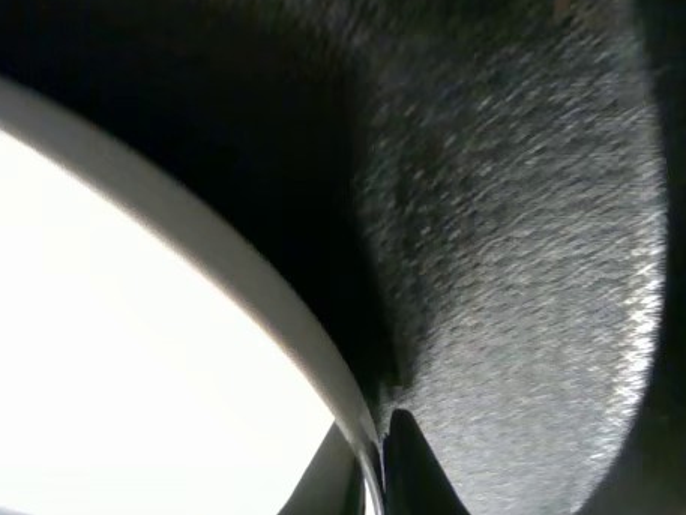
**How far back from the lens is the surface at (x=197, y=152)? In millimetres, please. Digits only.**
75

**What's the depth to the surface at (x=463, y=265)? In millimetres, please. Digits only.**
76

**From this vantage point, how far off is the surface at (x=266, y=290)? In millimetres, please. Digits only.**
75

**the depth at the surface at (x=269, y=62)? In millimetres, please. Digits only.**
64

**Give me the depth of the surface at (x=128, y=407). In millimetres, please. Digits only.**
118

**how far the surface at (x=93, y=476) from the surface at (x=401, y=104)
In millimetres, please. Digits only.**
142

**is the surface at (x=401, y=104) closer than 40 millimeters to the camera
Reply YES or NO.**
NO

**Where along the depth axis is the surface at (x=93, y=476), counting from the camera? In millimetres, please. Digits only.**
146

